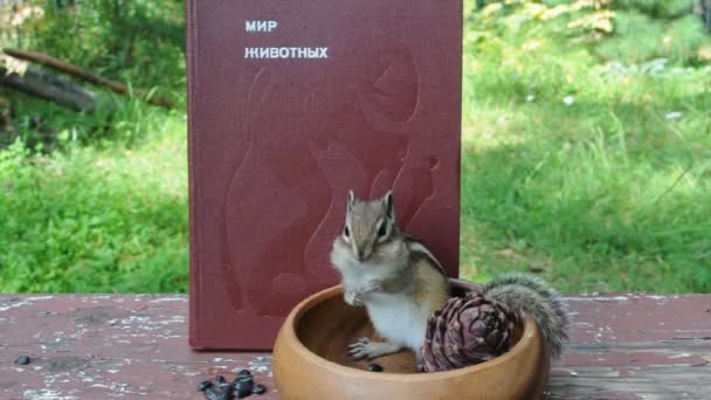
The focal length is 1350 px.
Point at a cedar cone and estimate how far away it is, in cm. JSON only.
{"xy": [466, 333], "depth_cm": 70.0}
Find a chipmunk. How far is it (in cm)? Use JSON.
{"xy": [418, 282], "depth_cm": 77.8}
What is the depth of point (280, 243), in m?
0.836
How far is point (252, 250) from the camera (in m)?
0.836
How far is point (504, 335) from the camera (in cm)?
70.5
